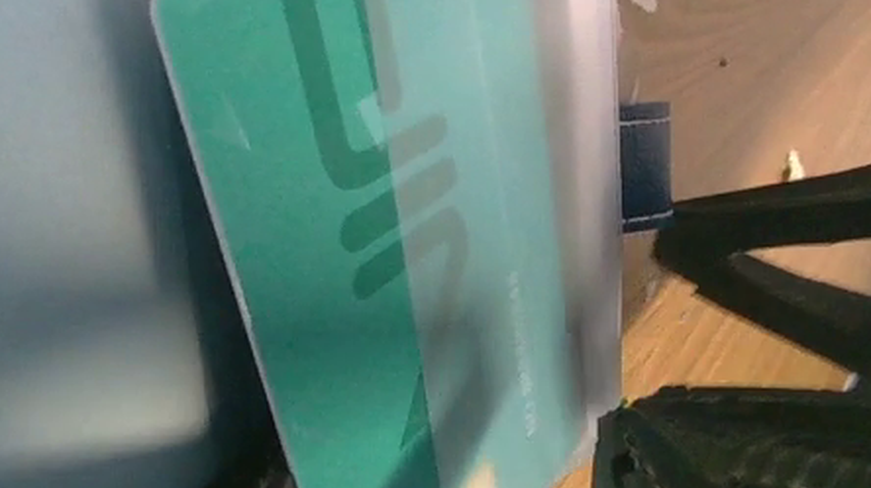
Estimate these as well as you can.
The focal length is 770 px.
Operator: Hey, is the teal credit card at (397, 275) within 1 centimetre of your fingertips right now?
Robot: no
